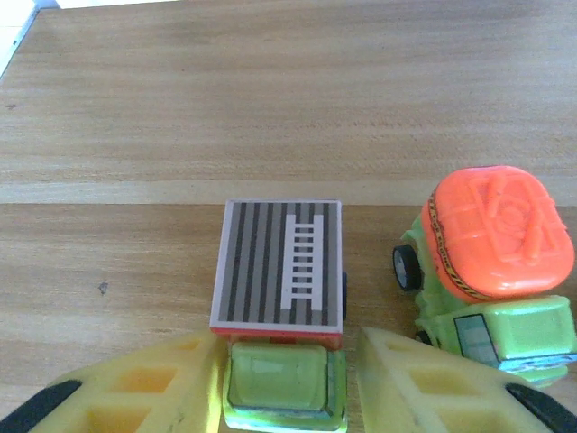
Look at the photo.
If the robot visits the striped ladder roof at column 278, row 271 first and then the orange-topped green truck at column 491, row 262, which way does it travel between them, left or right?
Right.
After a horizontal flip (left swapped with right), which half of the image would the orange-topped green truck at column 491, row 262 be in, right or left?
Left.
